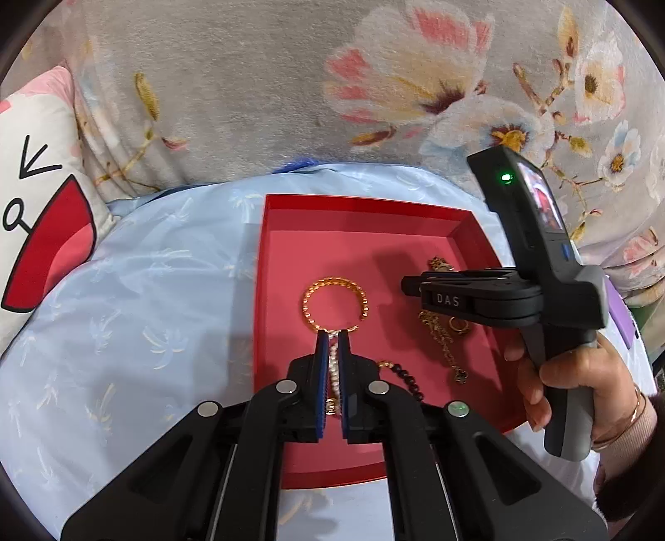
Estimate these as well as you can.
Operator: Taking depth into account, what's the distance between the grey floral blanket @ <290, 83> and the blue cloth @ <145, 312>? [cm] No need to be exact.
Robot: About 28 centimeters apart.
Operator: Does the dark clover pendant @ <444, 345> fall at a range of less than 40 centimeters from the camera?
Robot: yes
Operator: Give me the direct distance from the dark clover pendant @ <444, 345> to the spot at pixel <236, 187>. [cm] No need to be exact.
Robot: About 30 centimeters, straight-line.
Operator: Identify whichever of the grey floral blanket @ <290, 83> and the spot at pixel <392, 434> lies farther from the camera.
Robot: The grey floral blanket @ <290, 83> is more distant.
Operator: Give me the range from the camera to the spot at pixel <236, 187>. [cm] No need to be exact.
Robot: Roughly 30 centimeters.
